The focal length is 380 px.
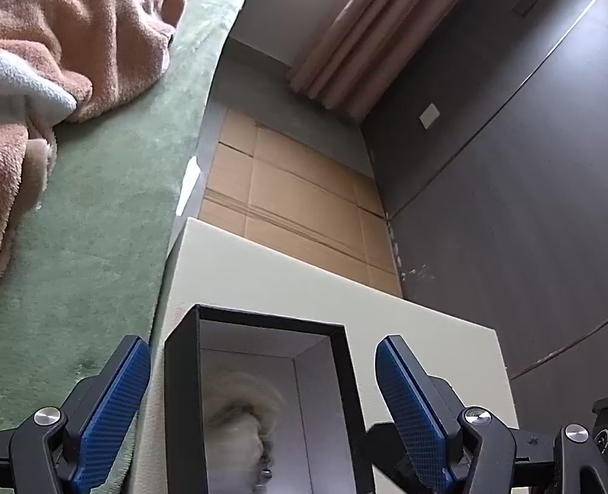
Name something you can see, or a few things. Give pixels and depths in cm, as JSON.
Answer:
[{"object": "green cover", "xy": [74, 304], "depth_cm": 20.0}, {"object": "cream table", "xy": [232, 268], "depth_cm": 29.4}, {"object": "white pouch", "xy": [239, 419], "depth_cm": 21.9}, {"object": "black box", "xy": [257, 322], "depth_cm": 21.5}]

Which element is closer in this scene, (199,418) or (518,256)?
(199,418)

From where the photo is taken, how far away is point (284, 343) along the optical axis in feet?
0.803

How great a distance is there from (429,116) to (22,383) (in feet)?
4.824

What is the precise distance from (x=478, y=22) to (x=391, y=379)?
1.576 metres

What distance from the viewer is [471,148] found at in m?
1.101

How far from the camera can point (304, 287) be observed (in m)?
0.326

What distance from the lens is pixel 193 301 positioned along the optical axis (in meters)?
0.255

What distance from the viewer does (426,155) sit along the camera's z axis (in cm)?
129.7

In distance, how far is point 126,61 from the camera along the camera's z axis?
32.0cm

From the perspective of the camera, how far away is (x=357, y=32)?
4.388 ft

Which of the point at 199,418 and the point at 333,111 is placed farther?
the point at 333,111

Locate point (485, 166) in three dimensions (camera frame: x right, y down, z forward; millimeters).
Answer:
(554, -236, 1024)

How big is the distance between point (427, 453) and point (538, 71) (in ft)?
4.017

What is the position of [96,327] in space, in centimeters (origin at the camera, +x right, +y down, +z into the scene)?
(-12.6, 5.1, 20.2)

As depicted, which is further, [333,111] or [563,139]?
[333,111]

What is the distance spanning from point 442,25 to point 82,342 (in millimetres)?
1773

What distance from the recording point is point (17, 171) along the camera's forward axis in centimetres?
16.3
